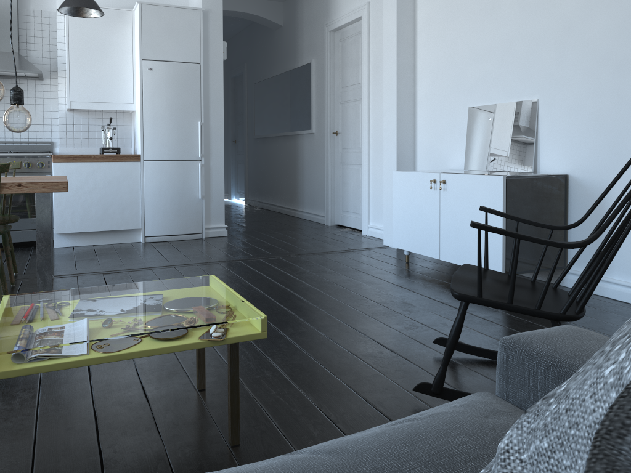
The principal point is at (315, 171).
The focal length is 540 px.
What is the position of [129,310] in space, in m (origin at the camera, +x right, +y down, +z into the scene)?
(-2.22, 1.65, 6.45)

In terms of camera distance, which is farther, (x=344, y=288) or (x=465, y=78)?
(x=465, y=78)

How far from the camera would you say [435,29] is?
4.72 meters

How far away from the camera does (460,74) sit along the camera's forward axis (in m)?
4.43

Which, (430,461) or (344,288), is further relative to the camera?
(344,288)

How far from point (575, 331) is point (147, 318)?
21.5 feet

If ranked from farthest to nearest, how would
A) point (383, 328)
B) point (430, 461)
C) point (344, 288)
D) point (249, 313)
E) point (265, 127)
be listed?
point (265, 127) > point (249, 313) > point (344, 288) > point (383, 328) > point (430, 461)

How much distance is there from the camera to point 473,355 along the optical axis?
232cm

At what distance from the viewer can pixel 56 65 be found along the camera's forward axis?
5.77 meters

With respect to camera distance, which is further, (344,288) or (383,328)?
(344,288)

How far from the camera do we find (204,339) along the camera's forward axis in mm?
1487

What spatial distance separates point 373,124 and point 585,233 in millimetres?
2684

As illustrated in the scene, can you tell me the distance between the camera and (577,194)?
3446mm

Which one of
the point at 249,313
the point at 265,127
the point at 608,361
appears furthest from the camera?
the point at 265,127

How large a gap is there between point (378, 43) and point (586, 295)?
4144 millimetres

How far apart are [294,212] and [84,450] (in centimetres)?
604

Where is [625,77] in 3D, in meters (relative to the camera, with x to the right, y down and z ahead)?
(1.79, -0.54, 3.14)

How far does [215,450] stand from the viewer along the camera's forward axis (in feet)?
5.19

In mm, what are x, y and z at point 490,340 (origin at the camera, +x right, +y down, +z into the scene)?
(813, 781, 2515)

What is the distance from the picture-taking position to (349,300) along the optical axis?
3.22 m

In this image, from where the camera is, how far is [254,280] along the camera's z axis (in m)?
3.74

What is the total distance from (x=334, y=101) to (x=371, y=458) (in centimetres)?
588

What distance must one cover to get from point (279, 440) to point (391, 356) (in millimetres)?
809
